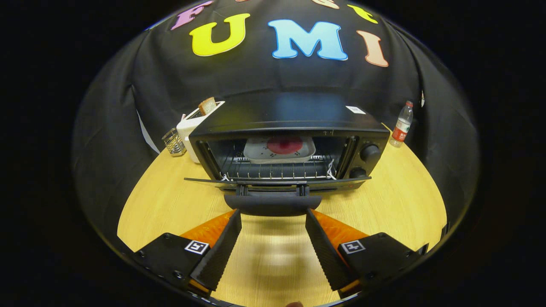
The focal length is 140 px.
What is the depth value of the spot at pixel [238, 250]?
19.4 cm

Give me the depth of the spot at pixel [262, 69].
50.8 cm

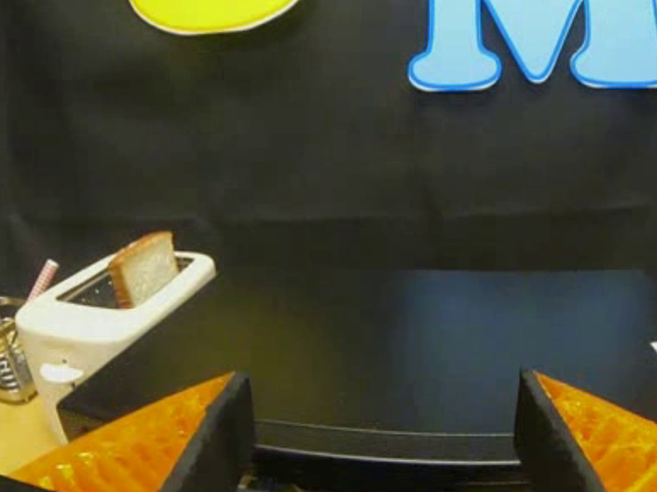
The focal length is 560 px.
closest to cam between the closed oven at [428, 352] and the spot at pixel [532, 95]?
the closed oven at [428, 352]

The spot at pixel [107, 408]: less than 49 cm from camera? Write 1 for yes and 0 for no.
1

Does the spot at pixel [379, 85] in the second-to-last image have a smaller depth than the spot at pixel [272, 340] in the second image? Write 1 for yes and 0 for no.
0

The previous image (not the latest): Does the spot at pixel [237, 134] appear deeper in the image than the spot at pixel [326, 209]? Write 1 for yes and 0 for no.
0

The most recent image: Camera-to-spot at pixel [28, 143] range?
73.3 cm

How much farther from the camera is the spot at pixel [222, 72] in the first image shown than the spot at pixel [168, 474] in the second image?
40.4 cm

